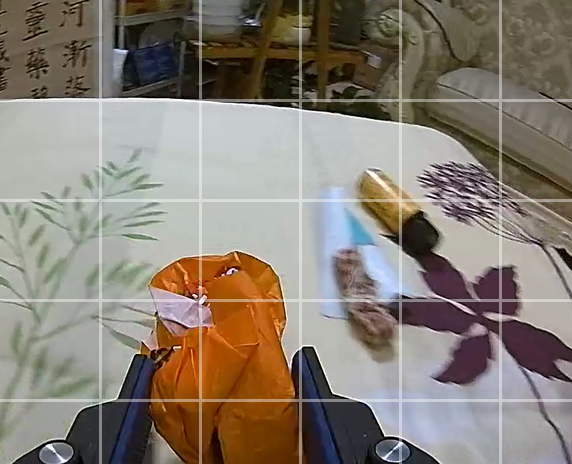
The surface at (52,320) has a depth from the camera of 19 cm.
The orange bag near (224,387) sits 10 cm from the camera.
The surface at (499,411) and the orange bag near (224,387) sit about 16 cm from each other.
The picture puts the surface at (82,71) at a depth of 93 cm.
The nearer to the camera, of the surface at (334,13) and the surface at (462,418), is the surface at (462,418).
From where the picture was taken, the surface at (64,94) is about 93 cm away.
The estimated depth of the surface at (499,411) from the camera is 19 cm.
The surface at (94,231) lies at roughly 24 cm from the camera.
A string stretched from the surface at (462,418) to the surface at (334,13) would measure 129 cm.
